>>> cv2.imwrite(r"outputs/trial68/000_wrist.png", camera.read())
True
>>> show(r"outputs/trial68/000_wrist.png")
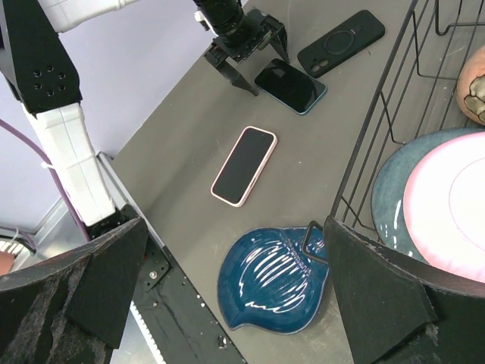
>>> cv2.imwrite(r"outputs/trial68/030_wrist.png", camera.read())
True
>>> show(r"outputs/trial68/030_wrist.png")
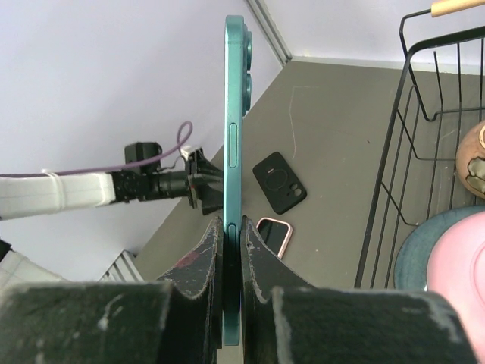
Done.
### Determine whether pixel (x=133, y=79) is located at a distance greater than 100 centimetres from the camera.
No.

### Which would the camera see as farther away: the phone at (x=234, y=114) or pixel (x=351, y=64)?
Pixel (x=351, y=64).

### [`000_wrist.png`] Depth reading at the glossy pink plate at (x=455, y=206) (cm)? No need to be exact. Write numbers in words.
Thirty-three centimetres.

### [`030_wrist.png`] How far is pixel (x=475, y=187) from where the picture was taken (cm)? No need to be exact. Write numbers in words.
Thirty-nine centimetres.

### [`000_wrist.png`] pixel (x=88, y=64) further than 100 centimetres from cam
No.

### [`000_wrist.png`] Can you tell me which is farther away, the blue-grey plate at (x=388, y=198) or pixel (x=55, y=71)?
The blue-grey plate at (x=388, y=198).

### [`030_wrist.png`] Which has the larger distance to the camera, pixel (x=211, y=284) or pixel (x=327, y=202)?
Pixel (x=327, y=202).

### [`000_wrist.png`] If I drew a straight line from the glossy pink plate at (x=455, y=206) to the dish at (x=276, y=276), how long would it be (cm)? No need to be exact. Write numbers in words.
Twenty-four centimetres.

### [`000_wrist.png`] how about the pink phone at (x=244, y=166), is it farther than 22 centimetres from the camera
Yes.

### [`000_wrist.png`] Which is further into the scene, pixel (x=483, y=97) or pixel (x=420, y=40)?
Pixel (x=420, y=40).

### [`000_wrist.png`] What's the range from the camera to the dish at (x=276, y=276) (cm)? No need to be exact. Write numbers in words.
Forty-four centimetres.

